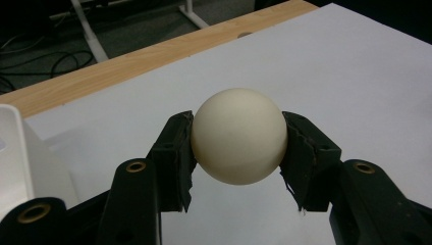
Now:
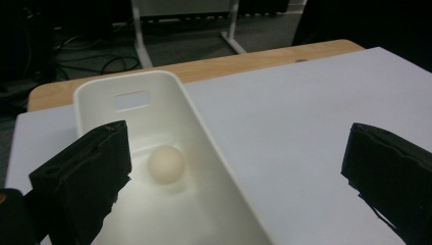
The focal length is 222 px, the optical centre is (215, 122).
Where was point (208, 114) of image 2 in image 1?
[119, 131]
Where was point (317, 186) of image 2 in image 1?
[251, 206]
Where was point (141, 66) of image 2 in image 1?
[95, 60]
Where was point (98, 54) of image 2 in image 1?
[44, 54]
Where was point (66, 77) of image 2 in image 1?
[12, 86]
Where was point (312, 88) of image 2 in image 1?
[253, 69]
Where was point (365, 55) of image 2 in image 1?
[317, 16]
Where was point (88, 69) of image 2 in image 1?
[35, 73]
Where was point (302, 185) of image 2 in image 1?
[232, 208]
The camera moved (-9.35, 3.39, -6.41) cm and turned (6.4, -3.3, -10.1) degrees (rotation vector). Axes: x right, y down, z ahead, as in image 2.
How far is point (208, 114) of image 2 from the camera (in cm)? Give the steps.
Match in image 1: (119, 131)
Lens distortion: small
With the camera's turn undone = (119, 131) rotated by (-6.4, 3.3, 10.1) degrees = (131, 140)
Parallax in x = 131 − 208 = -77 px
Pixels from centre = 131 − 215 = -84 px
Depth = (focal length × move right − pixels from centre × move ahead) ÷ parallax = (222 × (-9.35) − (-84) × (-6.41)) ÷ (-77) = (-2075.7 − 538.44) ÷ (-77) = -2614.14 ÷ (-77) = 33.9 cm
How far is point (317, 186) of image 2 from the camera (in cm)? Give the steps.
Match in image 1: (251, 206)
Lens distortion: small
With the camera's turn undone = (251, 206) rotated by (-6.4, 3.3, 10.1) degrees = (248, 243)
Parallax in x = 248 − 317 = -69 px
Pixels from centre = 248 − 215 = 33 px
Depth = (focal length × move right − pixels from centre × move ahead) ÷ parallax = (222 × (-9.35) − 33 × (-6.41)) ÷ (-69) = (-2075.7 − (-211.53)) ÷ (-69) = -1864.17 ÷ (-69) = 27.0 cm
